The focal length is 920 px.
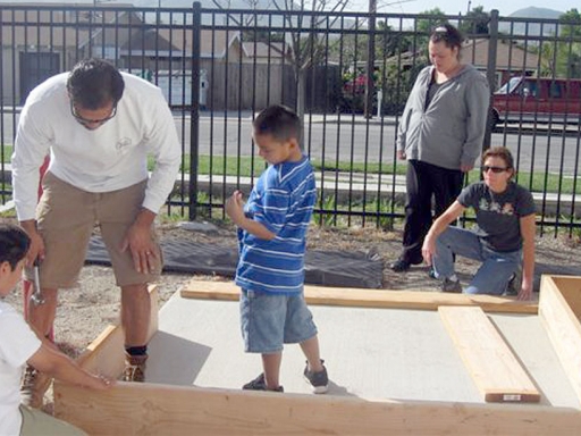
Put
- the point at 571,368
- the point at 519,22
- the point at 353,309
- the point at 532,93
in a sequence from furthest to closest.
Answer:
the point at 532,93
the point at 519,22
the point at 353,309
the point at 571,368

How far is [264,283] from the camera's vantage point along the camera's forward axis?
401 cm

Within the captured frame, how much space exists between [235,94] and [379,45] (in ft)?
36.5

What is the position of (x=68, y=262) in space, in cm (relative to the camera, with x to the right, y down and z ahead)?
(-105, 21, 430)

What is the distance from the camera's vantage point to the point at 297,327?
4.20 meters

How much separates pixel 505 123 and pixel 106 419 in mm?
6036

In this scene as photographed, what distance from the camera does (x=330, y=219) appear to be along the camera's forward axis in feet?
30.9

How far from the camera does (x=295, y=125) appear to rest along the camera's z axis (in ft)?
13.0

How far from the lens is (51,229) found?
4.27 m

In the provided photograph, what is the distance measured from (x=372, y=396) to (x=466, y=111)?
126 inches

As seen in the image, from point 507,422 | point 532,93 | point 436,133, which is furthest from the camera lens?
point 532,93

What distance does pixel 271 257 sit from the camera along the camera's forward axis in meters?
4.01

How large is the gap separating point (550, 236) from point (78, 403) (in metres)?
6.17

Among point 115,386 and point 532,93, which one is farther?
point 532,93

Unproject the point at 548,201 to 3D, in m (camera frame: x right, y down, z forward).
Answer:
(2.77, -0.18, 9.89)

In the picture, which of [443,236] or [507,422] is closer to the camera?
[507,422]

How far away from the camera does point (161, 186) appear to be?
4.26m

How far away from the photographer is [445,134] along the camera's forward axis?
691 centimetres

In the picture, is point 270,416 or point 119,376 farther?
point 119,376

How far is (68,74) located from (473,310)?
2.81 m

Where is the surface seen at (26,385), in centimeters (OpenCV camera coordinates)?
(-122, 77, 420)

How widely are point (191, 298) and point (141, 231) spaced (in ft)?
5.77

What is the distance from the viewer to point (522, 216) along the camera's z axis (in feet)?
19.7
